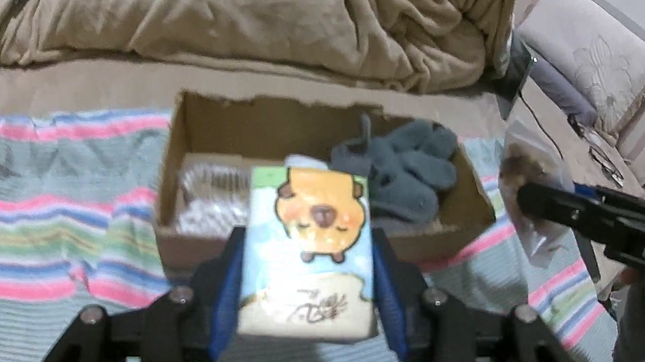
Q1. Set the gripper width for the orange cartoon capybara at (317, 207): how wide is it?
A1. 3.2 centimeters

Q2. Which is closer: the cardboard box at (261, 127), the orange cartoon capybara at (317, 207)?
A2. the orange cartoon capybara

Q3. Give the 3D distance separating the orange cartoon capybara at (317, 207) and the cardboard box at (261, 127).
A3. 16.9 centimeters

